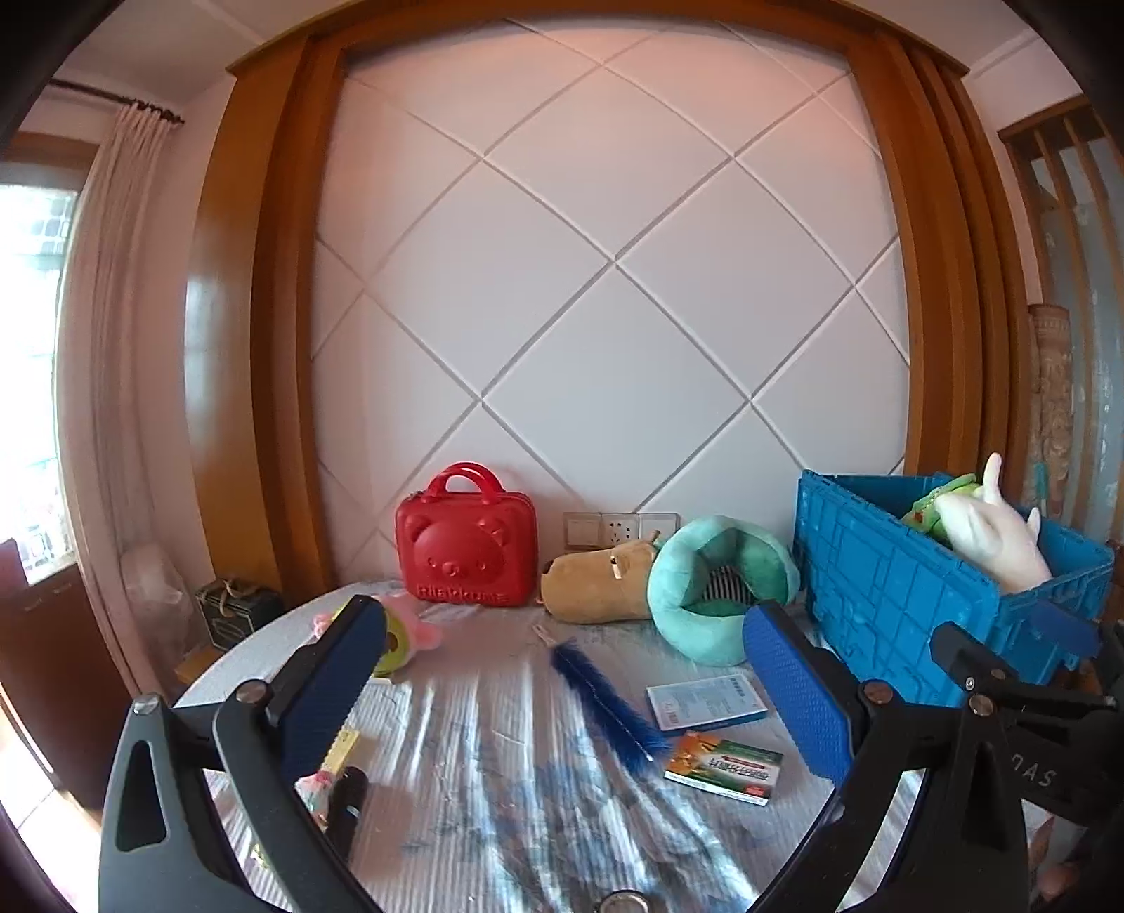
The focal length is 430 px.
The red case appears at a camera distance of 0.846 metres.
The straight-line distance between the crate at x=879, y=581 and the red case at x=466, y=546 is 0.736 metres.
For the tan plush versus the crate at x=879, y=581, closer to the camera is the crate.
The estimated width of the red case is 0.299 metres.
